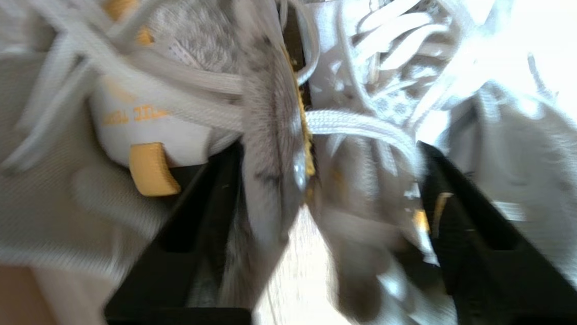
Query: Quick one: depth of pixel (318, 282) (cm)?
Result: Roughly 26.3 cm.
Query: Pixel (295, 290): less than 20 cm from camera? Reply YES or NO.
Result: NO
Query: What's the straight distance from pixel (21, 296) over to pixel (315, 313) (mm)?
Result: Roughly 222 mm in a straight line.
